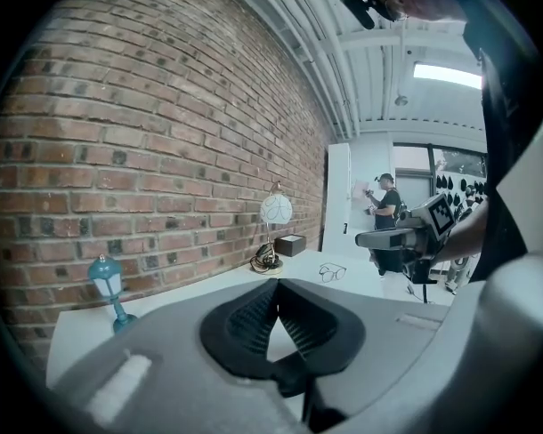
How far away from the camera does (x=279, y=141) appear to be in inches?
31.17

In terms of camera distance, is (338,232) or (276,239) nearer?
(276,239)

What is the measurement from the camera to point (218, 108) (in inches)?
16.78

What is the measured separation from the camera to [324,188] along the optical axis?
1.74 metres

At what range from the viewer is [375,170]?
2089 millimetres

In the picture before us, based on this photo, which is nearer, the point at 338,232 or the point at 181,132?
the point at 181,132

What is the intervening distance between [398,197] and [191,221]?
224.6 cm

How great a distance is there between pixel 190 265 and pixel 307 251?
0.73 meters

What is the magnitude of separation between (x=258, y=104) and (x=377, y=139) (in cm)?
277.9

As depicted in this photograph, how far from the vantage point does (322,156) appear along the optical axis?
158.3 cm

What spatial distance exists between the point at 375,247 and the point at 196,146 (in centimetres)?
56.8

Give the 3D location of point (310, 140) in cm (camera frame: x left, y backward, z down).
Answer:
(-39.0, -120.9, -77.1)

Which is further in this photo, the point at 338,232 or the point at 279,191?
the point at 338,232

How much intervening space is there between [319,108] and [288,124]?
106.5 cm

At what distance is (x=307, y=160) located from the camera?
1.18 metres

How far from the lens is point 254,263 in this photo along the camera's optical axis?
587mm

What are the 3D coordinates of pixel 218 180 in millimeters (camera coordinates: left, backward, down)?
(207, -492, -143)

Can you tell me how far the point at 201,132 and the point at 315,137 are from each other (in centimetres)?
134.0

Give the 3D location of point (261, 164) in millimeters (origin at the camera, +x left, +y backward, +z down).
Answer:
(55, -679, -276)

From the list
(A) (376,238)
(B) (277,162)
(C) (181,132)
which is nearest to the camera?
(A) (376,238)

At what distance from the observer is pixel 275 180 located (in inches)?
31.49

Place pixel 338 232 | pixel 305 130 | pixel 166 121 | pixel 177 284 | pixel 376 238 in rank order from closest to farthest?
pixel 376 238 < pixel 166 121 < pixel 177 284 < pixel 305 130 < pixel 338 232

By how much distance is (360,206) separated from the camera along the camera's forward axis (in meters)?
2.23
